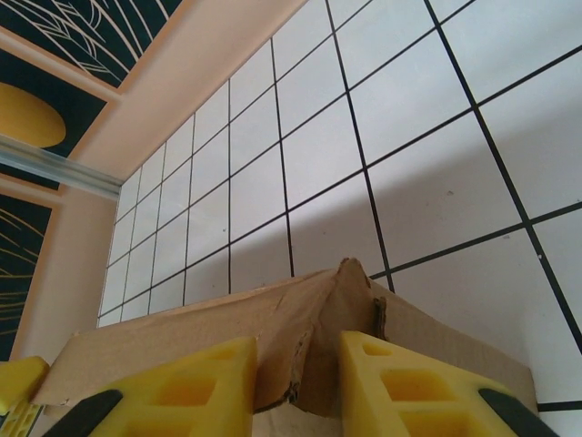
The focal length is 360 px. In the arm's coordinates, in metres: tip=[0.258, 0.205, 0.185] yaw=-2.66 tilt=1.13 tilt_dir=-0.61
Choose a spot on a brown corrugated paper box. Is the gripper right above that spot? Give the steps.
Brown corrugated paper box: pixel (296, 318)
Where the gripper would land: (298, 355)
Offset right in the image ≈ 0.003 m
Offset up in the image ≈ 0.008 m
Image right, in the arm's axes = (cos(yaw), sin(yaw)) = (cos(-2.66), sin(-2.66)) = (-0.886, -0.463)
Image up, in the arm's axes = (-sin(yaw), cos(yaw)) = (0.463, -0.886)
Move = offset right × image right + offset up × image up = 0.003 × (-0.886, -0.463) + 0.008 × (0.463, -0.886) = (0.001, -0.008) m
New position = tip + move = (0.258, 0.205) + (0.001, -0.008) = (0.259, 0.197) m
Length of the move = √(0.001² + (-0.008)²) = 0.008 m
Lined up (within 0.02 m)? 0.008 < 0.02, so yes
